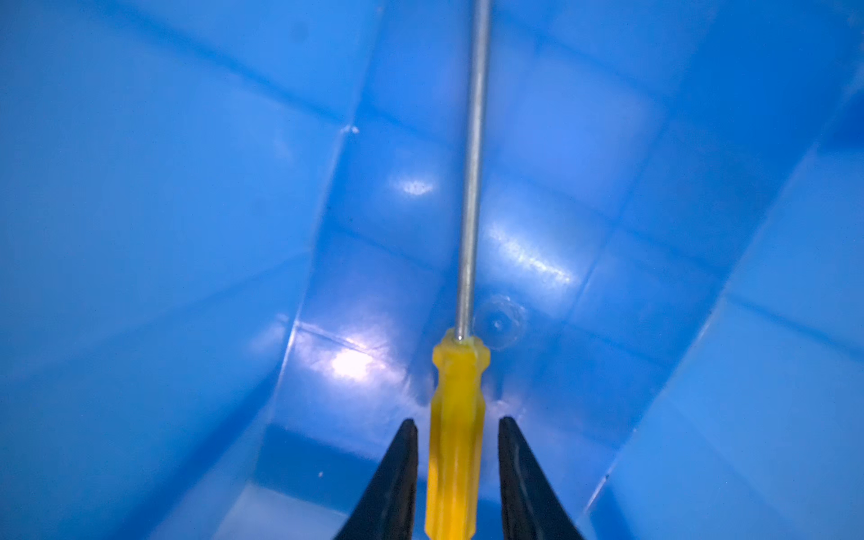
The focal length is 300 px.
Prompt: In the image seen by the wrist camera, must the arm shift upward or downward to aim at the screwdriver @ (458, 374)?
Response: up

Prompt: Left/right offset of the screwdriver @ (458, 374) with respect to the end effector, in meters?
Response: right: 0.004

